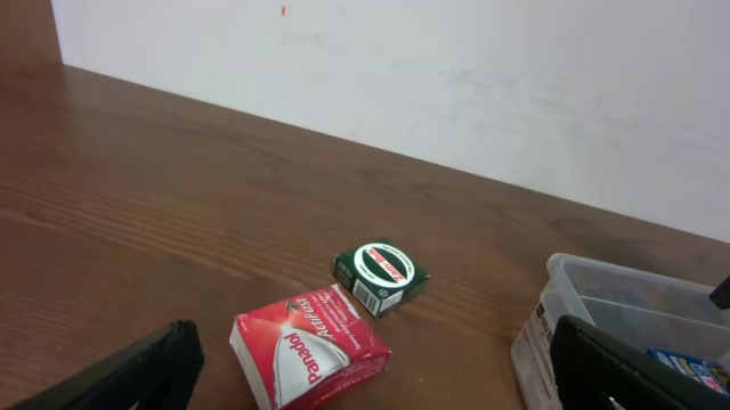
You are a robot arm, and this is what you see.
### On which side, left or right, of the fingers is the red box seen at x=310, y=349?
left

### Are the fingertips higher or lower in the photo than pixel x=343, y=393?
higher

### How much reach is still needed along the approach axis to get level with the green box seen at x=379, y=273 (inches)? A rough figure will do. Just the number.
8

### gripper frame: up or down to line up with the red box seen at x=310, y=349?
down

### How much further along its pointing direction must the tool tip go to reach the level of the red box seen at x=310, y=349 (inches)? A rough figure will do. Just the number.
4

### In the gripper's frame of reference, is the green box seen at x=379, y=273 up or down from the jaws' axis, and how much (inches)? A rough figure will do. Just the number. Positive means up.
-5

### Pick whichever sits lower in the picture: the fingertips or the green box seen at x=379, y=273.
the fingertips

